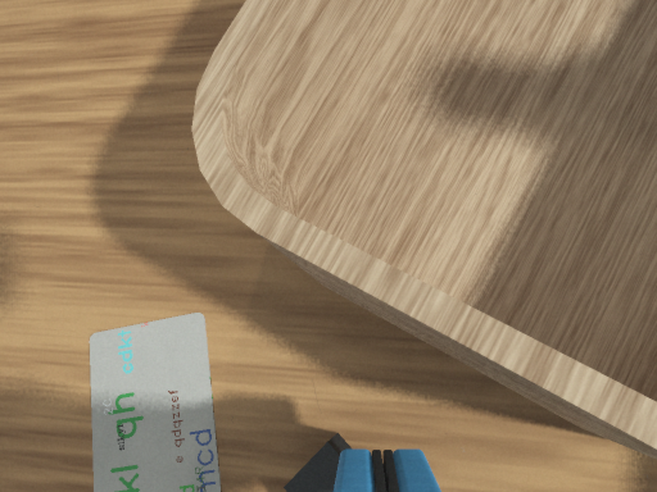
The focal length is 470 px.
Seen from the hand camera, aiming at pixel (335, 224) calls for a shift up.
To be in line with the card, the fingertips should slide three inches to the left.
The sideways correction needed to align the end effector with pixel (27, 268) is six inches to the left.
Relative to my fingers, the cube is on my left.
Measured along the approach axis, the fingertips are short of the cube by one inch.
